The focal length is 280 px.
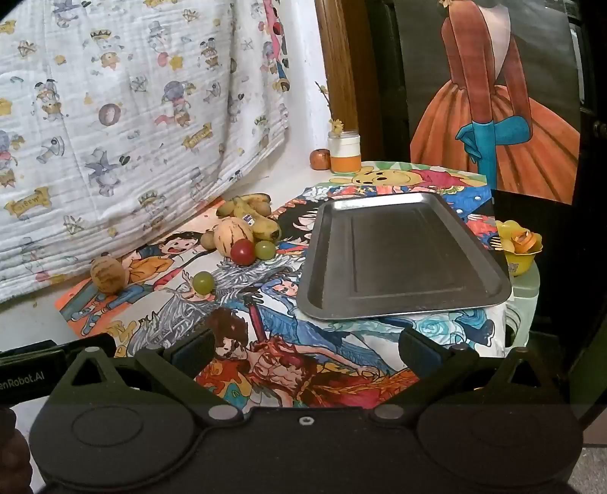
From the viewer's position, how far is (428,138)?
807 millimetres

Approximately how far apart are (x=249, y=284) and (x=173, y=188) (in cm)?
24.9

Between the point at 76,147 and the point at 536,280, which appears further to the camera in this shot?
the point at 536,280

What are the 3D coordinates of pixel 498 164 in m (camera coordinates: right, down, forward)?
(0.608, -0.308, 0.708)

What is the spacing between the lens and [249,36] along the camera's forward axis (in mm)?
477

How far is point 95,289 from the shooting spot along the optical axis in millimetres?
328

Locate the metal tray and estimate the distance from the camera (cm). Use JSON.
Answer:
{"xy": [398, 258], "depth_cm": 31.5}

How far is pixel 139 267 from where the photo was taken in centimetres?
37.4

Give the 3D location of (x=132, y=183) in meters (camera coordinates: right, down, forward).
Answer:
(-0.265, -0.119, 0.362)

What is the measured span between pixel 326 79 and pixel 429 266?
0.65 m

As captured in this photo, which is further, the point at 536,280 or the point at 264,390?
the point at 536,280

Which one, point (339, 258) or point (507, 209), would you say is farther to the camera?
point (507, 209)

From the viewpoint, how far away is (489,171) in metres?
0.74

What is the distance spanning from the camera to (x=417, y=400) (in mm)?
57

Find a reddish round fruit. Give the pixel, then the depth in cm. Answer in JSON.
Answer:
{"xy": [320, 159], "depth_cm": 73.3}

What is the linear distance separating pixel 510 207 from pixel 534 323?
1.672 ft

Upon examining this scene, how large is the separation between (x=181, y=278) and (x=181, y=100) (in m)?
0.30

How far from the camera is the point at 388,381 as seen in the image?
0.590ft

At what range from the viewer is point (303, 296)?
260 mm
